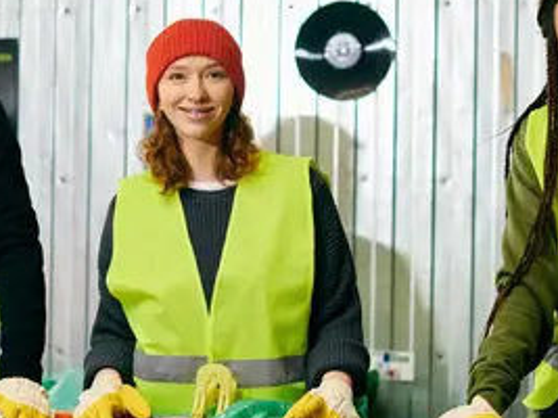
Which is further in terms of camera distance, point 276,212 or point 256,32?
point 256,32

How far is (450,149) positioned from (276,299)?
1528 millimetres

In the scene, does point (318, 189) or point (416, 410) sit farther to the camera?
point (416, 410)

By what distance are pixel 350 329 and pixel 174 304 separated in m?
0.36

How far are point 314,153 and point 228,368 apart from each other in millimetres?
1599

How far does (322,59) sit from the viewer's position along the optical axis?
12.2 feet

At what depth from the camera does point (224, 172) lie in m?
2.41

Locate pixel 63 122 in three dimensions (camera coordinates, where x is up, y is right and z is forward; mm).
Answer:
(301, -748, 3852)

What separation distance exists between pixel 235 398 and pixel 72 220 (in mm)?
1912

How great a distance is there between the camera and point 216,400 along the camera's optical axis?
2.04 meters

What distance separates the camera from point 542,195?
6.81 feet

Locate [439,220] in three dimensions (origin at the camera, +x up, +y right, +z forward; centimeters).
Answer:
(-4, 52, 368)

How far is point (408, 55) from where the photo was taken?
368 centimetres

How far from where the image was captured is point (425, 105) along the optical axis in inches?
145

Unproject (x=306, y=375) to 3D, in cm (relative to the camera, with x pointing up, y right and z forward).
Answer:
(-35, 6, 235)

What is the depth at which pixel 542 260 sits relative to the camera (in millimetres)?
2059

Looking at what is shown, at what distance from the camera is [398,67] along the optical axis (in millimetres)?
3685

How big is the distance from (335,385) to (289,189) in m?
0.50

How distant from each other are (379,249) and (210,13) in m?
0.98

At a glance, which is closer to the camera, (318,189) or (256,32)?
(318,189)

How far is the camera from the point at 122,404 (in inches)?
75.1
